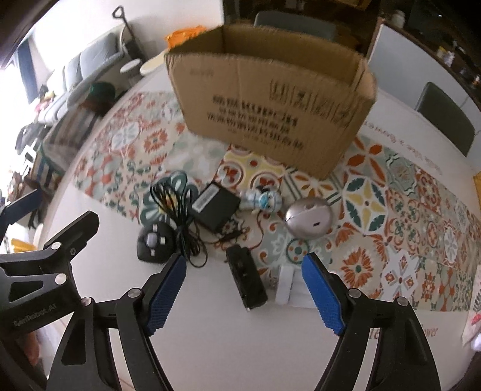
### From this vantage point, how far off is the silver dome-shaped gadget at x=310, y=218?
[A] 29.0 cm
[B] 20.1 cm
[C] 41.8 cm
B

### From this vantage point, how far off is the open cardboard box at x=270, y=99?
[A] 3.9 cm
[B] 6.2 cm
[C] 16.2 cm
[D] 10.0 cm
C

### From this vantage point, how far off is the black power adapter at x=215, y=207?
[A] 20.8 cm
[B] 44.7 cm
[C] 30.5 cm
A

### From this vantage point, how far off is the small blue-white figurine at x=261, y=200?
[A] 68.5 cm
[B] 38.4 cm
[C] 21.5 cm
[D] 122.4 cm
C

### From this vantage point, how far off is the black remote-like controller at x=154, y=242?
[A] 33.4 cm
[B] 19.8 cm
B

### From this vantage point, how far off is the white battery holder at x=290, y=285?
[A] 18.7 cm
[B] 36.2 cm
A

